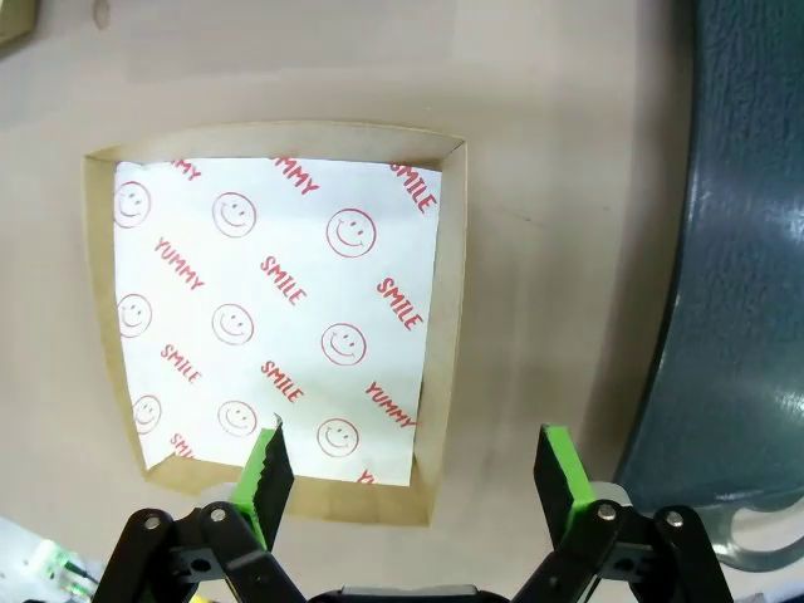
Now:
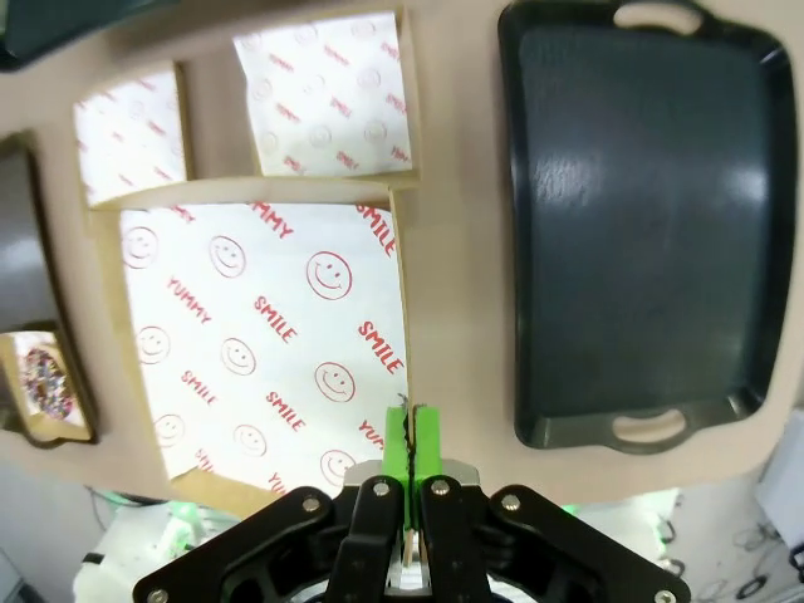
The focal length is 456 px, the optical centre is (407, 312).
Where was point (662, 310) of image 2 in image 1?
out of view
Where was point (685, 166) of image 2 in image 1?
out of view
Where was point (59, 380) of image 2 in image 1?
out of view
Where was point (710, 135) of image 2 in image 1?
out of view
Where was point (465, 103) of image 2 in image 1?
out of view
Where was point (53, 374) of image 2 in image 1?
out of view
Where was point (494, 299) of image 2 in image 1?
[601, 263]
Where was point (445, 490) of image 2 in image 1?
on the gripper
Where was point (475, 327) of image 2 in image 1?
[548, 321]
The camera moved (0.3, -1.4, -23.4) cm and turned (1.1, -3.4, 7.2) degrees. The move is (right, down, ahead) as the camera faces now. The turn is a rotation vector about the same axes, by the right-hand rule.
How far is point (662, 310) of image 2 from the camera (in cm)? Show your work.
In image 1: out of view, so can't triangulate
Depth by eye ≈ 37.4 cm
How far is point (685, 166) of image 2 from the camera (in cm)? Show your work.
In image 1: out of view, so can't triangulate
Depth by eye ≈ 32.9 cm
